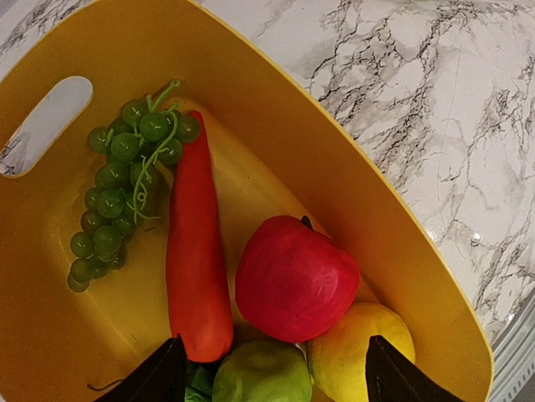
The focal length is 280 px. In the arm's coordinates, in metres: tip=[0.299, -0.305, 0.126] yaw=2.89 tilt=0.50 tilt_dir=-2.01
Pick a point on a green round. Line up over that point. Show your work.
Green round: at (155, 127)
Where the gripper would land: (266, 311)
Gap right in the picture: about -0.066 m
Gap up in the picture: about 0.107 m
Picture right, in the arm's axes = (cos(yaw), sin(yaw)) = (cos(2.89), sin(2.89)) = (-0.969, 0.249)
Picture up, in the arm's axes = (-sin(yaw), cos(yaw)) = (-0.249, -0.969)
Move = gap right * picture right + gap up * picture up = -0.066 * (-0.969, 0.249) + 0.107 * (-0.249, -0.969) = (0.037, -0.120) m
Goal = tip + move = (0.299, -0.305) + (0.037, -0.120) = (0.336, -0.425) m
Length of the move = sqrt(0.037^2 + (-0.120)^2) = 0.126 m
Lined up before moving (within 0.02 m)? 0.126 >= 0.02, so no
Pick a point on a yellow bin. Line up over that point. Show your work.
Yellow bin: at (285, 159)
Where the gripper would land: (266, 311)
Gap right in the picture: about 0.014 m
Gap up in the picture: about 0.083 m
Picture right, in the arm's axes = (cos(yaw), sin(yaw)) = (cos(2.89), sin(2.89)) = (-0.969, 0.249)
Picture up, in the arm's axes = (-sin(yaw), cos(yaw)) = (-0.249, -0.969)
Move = gap right * picture right + gap up * picture up = 0.014 * (-0.969, 0.249) + 0.083 * (-0.249, -0.969) = (-0.034, -0.077) m
Goal = tip + move = (0.299, -0.305) + (-0.034, -0.077) = (0.265, -0.382) m
Length of the move = sqrt((-0.034)^2 + (-0.077)^2) = 0.084 m
Lined up before moving (within 0.02 m)? 0.084 >= 0.02, so no
